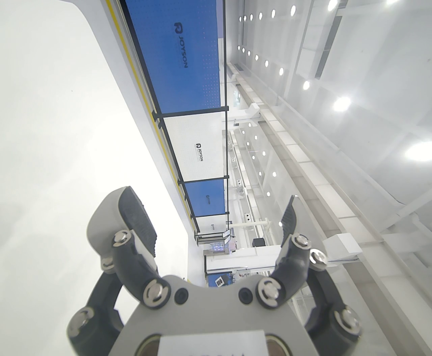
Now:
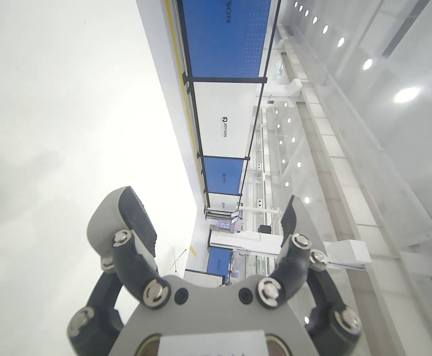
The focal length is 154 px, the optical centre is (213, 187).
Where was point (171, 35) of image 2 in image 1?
[136, 81]
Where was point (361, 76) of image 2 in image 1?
[304, 94]
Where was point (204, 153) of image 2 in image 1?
[185, 179]
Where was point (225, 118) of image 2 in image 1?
[199, 144]
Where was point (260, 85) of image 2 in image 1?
[223, 112]
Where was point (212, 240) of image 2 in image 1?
[208, 267]
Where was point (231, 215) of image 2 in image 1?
[222, 235]
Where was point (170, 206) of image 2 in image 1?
[161, 236]
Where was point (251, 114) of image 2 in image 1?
[222, 137]
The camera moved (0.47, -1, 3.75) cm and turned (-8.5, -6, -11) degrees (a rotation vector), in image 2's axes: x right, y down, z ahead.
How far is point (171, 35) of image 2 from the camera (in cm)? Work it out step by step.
Same point in image 1: (136, 81)
Lens distortion: small
Corrected for the turn = (136, 81) rotated by (8.5, 6, 11) degrees = (172, 36)
Shift in x = 172 - 171 = 1 px, too small to triangulate
Depth ≈ 157.0 cm
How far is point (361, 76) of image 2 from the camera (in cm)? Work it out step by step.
Same point in image 1: (304, 94)
Lens distortion: too large to triangulate
Depth ≈ 279.9 cm
